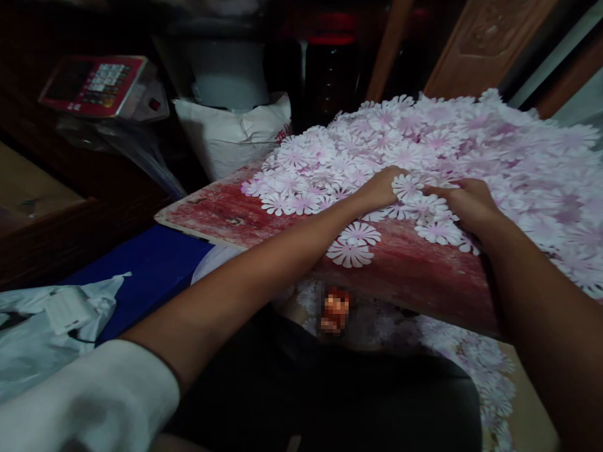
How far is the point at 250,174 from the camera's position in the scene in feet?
1.337

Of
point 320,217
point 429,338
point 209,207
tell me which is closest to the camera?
point 320,217

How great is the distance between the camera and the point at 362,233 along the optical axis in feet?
0.911

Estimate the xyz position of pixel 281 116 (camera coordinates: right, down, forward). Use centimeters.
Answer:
(-5.5, -40.0, 54.2)

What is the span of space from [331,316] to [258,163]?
23.99 inches

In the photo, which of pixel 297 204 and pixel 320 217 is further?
pixel 297 204

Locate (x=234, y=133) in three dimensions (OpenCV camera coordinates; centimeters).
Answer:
(-16.7, -30.8, 49.5)

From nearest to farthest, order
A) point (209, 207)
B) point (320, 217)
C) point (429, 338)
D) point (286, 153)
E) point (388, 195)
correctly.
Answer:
point (320, 217) < point (388, 195) < point (209, 207) < point (286, 153) < point (429, 338)

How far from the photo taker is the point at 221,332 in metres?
0.151

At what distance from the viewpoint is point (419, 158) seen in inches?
13.95

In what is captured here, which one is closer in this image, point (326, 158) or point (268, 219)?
point (268, 219)

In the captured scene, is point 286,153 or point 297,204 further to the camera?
point 286,153

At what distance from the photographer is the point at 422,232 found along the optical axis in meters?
0.278

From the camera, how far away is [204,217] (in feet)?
0.980

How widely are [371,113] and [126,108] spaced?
0.438 meters

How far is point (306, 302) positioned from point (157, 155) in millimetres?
675

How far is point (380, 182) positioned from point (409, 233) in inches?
4.28

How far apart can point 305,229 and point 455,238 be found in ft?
0.702

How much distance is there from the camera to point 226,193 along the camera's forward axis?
352 millimetres

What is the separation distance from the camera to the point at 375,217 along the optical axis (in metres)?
0.305

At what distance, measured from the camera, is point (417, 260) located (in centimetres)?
24.6

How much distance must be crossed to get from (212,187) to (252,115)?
309 mm

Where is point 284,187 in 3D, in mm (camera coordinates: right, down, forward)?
(-28, -83, 324)
